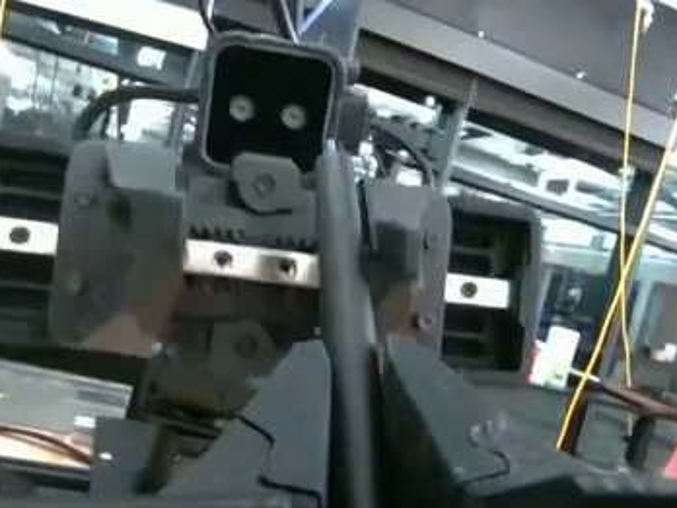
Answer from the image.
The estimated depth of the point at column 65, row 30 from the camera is 2.52 m.
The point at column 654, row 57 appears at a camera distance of 3.72 m.
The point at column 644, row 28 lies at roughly 3.67 m from the camera.
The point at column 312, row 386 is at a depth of 0.08 m.
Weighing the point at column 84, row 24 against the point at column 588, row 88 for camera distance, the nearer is the point at column 84, row 24.
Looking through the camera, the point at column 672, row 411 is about 2.61 m away.
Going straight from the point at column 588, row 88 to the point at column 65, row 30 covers 2.72 m.
